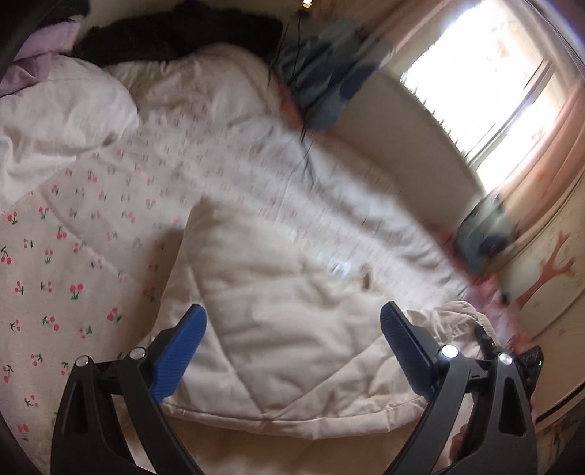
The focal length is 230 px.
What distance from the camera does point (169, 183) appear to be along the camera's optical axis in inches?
11.34

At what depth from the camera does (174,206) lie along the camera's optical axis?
0.275 metres

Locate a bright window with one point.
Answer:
(486, 76)

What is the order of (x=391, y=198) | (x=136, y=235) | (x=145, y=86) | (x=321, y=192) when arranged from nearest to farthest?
(x=136, y=235), (x=145, y=86), (x=321, y=192), (x=391, y=198)

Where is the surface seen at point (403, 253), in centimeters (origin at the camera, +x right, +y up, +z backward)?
(36.2, -2.6, -66.9)

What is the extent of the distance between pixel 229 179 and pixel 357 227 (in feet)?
1.146

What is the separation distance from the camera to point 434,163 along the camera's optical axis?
869 millimetres

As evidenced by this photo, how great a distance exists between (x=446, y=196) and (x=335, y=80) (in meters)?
0.806

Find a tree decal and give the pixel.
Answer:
(548,274)

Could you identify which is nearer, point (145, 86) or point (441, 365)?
point (441, 365)

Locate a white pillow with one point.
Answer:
[61, 117]

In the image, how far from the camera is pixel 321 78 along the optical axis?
642 mm

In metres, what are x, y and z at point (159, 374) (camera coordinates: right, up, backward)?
(-0.046, -0.045, -0.059)

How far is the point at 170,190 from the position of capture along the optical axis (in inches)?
11.20

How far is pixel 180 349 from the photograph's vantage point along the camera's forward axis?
7.9 cm

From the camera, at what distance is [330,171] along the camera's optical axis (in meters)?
0.631

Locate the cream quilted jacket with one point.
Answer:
(292, 329)

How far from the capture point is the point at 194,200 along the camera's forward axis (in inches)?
11.99

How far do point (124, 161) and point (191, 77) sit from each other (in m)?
0.291

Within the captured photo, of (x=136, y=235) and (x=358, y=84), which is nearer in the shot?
(x=136, y=235)

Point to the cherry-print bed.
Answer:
[55, 285]

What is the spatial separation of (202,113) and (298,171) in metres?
0.272
